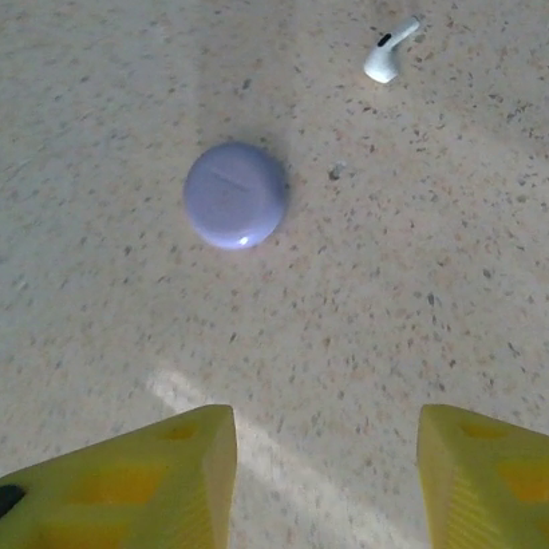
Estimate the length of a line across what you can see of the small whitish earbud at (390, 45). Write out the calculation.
Real size: about 2.7 cm
Edges: (375, 79), (401, 23)
Apparent size = sqrt((401 - 375)^2 + (79 - 23)^2) = 62 px
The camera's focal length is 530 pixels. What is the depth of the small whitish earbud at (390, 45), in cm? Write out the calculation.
Distance from the camera = focal length * real size / apparent size = 530 * 2.7 / 62 = 23.1 cm
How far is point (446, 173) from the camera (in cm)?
23.4
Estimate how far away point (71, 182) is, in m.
0.283
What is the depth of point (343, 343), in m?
0.243
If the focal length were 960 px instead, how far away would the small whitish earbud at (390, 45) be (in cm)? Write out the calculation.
Distance from the camera = focal length * real size / apparent size = 960 * 2.7 / 62 = 41.8 cm
